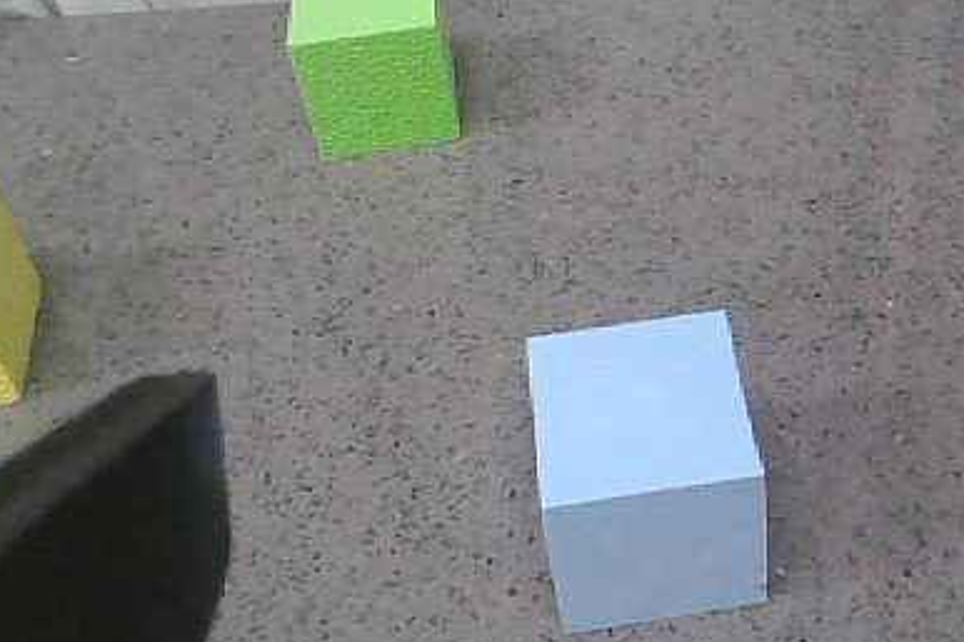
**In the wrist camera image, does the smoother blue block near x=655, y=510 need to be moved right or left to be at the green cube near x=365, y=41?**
left

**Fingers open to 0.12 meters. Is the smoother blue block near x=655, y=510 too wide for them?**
no

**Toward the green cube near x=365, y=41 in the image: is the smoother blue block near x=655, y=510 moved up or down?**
up

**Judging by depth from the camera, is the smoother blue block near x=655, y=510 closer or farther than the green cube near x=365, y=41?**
closer

